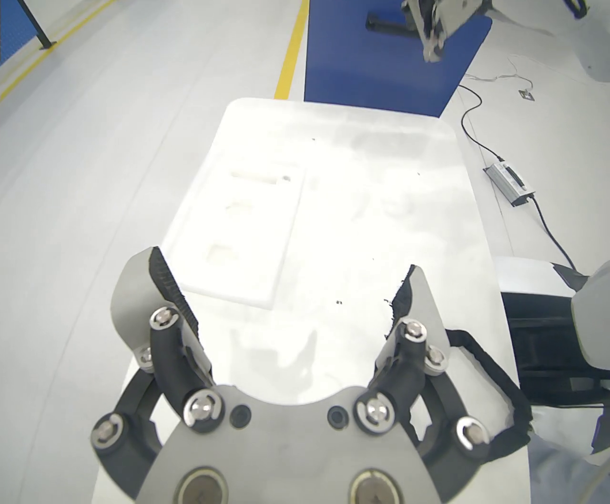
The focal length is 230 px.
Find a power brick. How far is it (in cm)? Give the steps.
Location: (510, 183)
Edges: (494, 163), (526, 203)
Size in the image = sqrt((526 - 494)**2 + (203 - 163)**2) = 51 px
Physical size ~ 28.9 cm
Depth = focal length * physical size / size in the image = 230 * 28.9 / 51 = 130.3 cm
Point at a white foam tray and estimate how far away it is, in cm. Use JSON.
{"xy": [238, 267], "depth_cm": 35.7}
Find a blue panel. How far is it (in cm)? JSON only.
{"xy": [381, 62], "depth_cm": 54.7}
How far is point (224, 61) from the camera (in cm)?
175.5
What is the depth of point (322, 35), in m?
0.523
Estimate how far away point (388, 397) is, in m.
0.065
